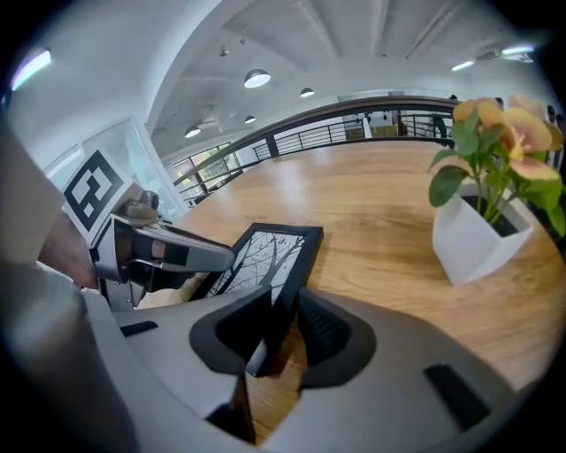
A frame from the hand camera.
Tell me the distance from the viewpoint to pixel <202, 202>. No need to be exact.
51 cm
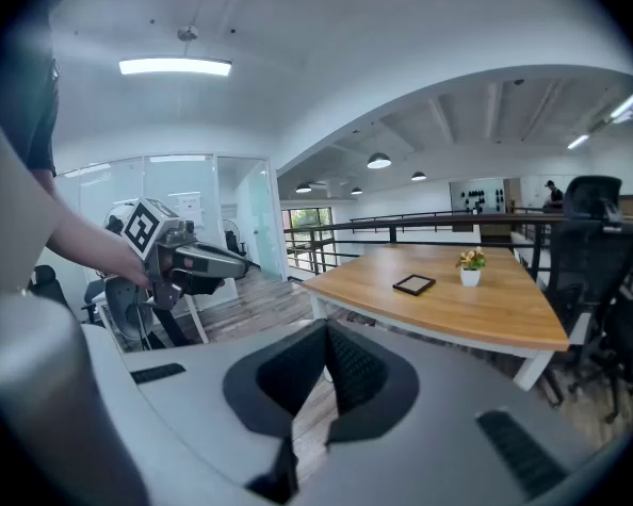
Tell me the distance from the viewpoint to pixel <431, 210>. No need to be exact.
506 cm
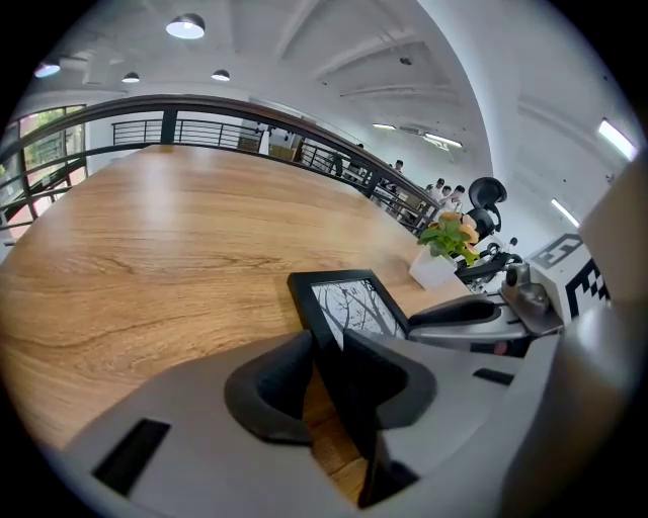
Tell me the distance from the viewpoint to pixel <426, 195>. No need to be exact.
138 cm
